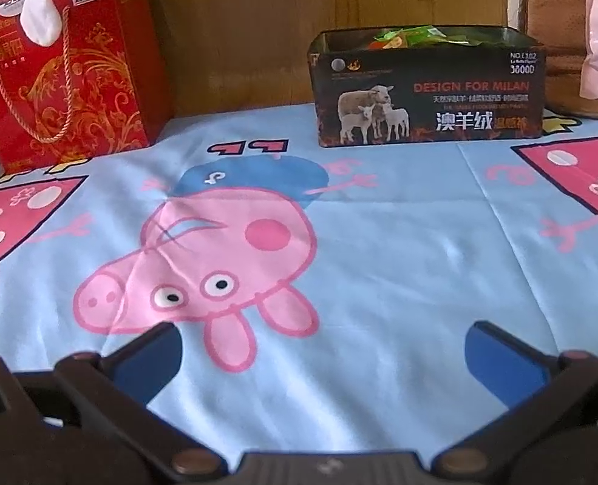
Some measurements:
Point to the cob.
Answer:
I can't tell, because I don't see any cob.
Where in the image do you see the dark open box, and how far from the camera (in centimeters)?
Answer:
(428, 90), 33.9 centimetres
Compute the depth of the point at (190, 357) in camera coordinates.
Answer:
21.7 centimetres.
How far into the scene is the red gift bag, counting from the camera?
Answer:
39.7 centimetres.
